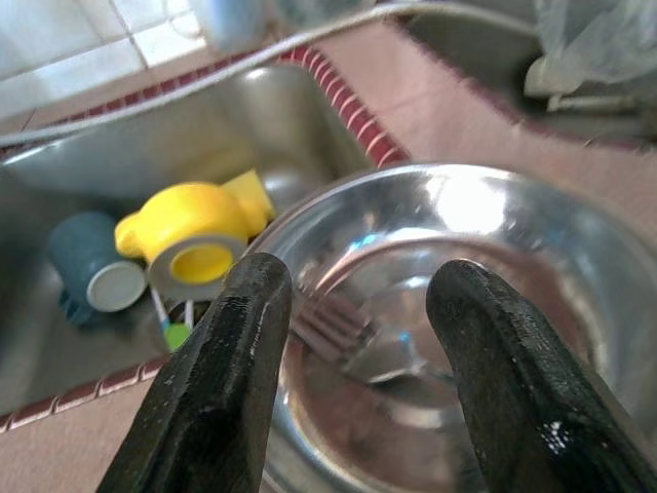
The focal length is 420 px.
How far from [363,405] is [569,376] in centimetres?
10.1

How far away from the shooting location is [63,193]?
443 millimetres

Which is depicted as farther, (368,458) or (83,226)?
(83,226)

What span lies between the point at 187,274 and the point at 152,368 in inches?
9.11

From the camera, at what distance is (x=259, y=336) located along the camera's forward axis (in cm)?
7.1

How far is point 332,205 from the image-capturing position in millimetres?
183

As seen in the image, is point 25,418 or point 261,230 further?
point 261,230

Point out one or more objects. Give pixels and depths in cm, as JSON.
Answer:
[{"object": "fork", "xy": [344, 331], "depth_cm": 16.8}]

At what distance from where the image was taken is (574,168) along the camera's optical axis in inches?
7.48

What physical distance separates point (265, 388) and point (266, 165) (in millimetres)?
428

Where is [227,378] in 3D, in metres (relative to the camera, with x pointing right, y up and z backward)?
(-0.016, -0.020, -0.062)

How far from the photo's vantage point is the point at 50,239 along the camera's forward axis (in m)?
0.430

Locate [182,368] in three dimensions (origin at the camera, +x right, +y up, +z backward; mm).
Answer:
(-23, -19, -64)

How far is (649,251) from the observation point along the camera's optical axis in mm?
128

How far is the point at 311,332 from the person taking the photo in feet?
0.549

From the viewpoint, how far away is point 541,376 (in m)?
0.062

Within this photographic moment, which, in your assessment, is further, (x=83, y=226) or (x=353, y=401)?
(x=83, y=226)

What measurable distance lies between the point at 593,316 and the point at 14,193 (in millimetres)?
512
